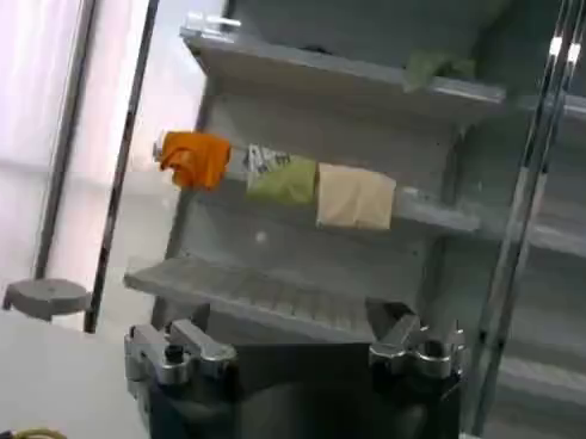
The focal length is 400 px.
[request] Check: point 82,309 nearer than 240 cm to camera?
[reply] Yes
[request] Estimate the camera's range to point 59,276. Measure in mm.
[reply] 1764 mm
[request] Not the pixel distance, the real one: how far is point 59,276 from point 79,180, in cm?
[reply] 44.8 cm
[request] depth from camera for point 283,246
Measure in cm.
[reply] 142.6 cm
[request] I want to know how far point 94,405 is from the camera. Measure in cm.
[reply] 39.0 cm
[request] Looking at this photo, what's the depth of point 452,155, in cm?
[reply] 137.0 cm
